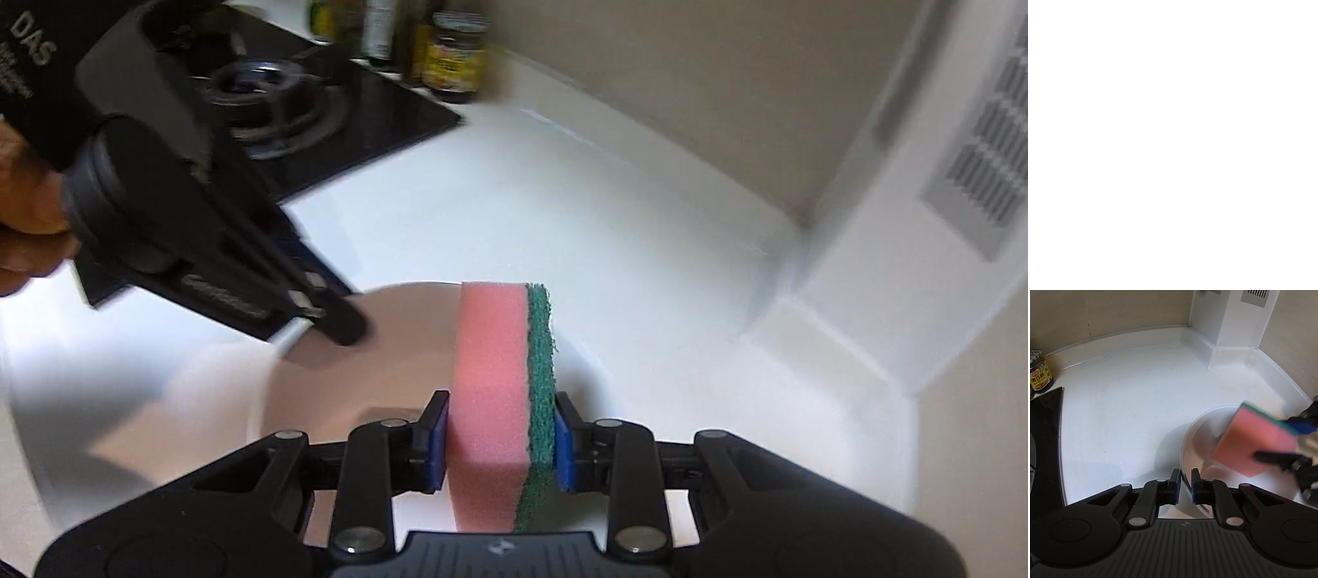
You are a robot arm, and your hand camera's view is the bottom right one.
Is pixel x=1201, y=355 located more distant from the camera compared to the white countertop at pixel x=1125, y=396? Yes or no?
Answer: yes
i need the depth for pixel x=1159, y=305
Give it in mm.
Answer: 333 millimetres
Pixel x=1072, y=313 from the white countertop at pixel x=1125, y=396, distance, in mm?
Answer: 260 millimetres
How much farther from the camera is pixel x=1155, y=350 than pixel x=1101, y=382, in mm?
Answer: 82 millimetres
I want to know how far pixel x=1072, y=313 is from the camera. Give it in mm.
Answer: 257 millimetres
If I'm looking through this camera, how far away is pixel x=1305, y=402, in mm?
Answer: 286 millimetres
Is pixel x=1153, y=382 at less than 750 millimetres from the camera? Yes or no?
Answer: yes
